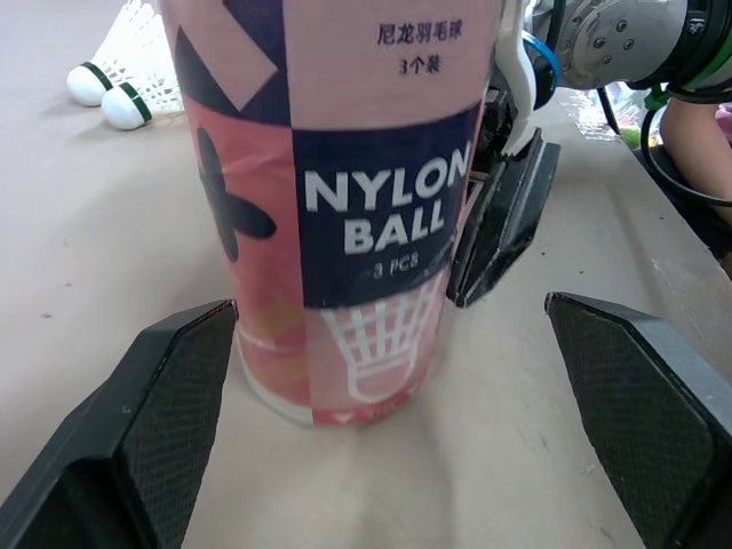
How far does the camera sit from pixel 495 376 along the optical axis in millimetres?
150

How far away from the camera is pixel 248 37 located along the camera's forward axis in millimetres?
65

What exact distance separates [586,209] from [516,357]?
115 mm

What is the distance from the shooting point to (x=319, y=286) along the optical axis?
3.75 inches

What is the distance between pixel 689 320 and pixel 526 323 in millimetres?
66

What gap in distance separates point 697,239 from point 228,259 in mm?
221

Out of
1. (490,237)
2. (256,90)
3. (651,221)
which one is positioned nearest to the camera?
(256,90)

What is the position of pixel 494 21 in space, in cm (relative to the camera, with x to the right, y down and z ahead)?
(2.2, -4.4, 7.7)

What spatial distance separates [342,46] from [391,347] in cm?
7.3

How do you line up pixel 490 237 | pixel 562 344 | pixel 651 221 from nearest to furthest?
1. pixel 562 344
2. pixel 490 237
3. pixel 651 221

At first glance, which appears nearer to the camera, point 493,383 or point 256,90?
point 256,90

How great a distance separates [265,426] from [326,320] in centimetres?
5.1

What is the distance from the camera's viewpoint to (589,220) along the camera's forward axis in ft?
0.735

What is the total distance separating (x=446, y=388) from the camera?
146mm

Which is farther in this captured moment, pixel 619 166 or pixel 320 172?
pixel 619 166

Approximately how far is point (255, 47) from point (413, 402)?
11.0 centimetres

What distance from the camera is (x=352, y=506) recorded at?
117mm

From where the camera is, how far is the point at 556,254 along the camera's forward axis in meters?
0.202

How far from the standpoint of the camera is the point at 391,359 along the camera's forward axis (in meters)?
0.118

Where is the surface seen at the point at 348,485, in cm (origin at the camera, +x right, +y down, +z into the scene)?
(-0.5, 5.7, 12.1)

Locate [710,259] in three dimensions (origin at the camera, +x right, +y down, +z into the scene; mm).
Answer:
(157, -7, 204)

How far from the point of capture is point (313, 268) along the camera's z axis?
3.61 inches

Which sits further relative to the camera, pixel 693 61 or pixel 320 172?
pixel 693 61
